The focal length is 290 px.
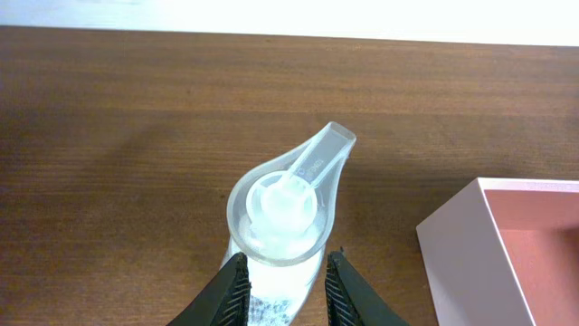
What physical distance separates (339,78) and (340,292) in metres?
0.343

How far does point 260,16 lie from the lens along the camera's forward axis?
1.308 feet

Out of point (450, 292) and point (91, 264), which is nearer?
point (450, 292)

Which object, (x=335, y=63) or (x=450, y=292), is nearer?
(x=450, y=292)

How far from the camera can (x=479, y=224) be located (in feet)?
0.615

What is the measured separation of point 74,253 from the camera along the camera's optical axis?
241mm

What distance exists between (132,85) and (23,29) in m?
0.199

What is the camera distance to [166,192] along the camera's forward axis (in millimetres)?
276

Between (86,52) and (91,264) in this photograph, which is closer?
(91,264)

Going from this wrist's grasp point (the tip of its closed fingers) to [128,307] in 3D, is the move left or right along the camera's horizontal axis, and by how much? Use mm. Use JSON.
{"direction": "left", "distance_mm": 123}

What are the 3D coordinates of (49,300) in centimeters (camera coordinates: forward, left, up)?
(22.1, 18.3, -10.3)

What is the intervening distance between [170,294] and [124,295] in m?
0.035

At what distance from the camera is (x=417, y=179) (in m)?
0.301

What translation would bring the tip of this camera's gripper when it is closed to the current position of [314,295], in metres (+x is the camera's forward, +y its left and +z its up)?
(0.139, -0.020, -0.072)

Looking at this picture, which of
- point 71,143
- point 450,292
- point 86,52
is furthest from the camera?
point 86,52

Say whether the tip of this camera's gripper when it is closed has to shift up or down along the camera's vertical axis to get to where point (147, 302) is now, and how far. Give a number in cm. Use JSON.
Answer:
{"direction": "down", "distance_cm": 7.3}

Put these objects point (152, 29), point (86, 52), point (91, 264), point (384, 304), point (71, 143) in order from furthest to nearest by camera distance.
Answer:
point (152, 29), point (86, 52), point (71, 143), point (91, 264), point (384, 304)

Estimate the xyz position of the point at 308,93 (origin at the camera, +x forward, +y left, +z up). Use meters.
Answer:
(0.360, -0.023, 0.086)

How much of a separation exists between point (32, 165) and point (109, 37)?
20.8 cm

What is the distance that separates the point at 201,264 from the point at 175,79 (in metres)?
0.232

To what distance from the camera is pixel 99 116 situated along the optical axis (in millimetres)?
322

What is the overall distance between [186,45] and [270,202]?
0.378m

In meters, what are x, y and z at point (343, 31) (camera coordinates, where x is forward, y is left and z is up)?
(0.422, -0.076, 0.191)

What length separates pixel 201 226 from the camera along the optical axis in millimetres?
260

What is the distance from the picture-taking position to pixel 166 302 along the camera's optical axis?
8.85 inches

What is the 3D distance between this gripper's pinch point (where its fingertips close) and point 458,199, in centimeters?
16.9

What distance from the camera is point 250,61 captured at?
1.274 ft
